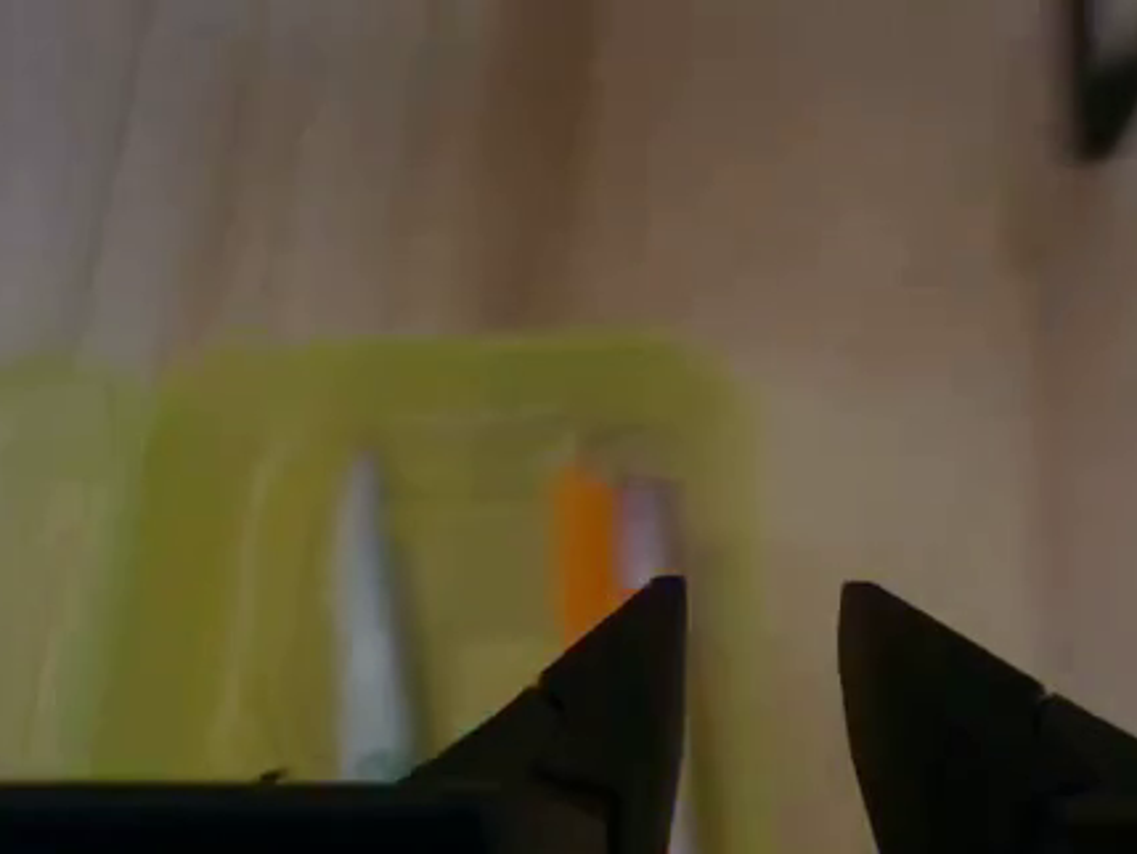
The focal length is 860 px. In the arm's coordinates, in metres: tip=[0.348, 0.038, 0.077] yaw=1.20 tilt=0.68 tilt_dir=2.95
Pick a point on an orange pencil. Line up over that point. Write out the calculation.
Orange pencil: pixel (581, 547)
Going straight down, the gripper lands at: (800, 683)
Gap right in the picture ≈ -0.045 m
Gap up in the picture ≈ 0.028 m
Picture right, in the arm's axes = (cos(yaw), sin(yaw)) = (cos(1.20), sin(1.20)) = (0.362, 0.932)
Picture up, in the arm's axes = (-sin(yaw), cos(yaw)) = (-0.932, 0.362)
Move = gap right × picture right + gap up × picture up = -0.045 × (0.362, 0.932) + 0.028 × (-0.932, 0.362) = (-0.042, -0.032) m
New position = tip + move = (0.348, 0.038) + (-0.042, -0.032) = (0.306, 0.006) m
Distance to move = √((-0.042)² + (-0.032)²) = 0.053 m
Lined up already (within 0.02 m)? 0.053 ≥ 0.02, so no
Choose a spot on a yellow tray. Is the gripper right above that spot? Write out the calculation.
Yellow tray: pixel (454, 550)
Going straight down, the gripper lands at: (800, 683)
Gap right in the picture ≈ -0.076 m
Gap up in the picture ≈ 0.030 m
Picture right, in the arm's axes = (cos(yaw), sin(yaw)) = (cos(1.20), sin(1.20)) = (0.362, 0.932)
Picture up, in the arm's axes = (-sin(yaw), cos(yaw)) = (-0.932, 0.362)
Move = gap right × picture right + gap up × picture up = -0.076 × (0.362, 0.932) + 0.030 × (-0.932, 0.362) = (-0.055, -0.060) m
New position = tip + move = (0.348, 0.038) + (-0.055, -0.060) = (0.293, -0.022) m
Distance to move = √((-0.055)² + (-0.060)²) = 0.081 m
Lined up (within 0.02 m)? 0.081 ≥ 0.02, so no
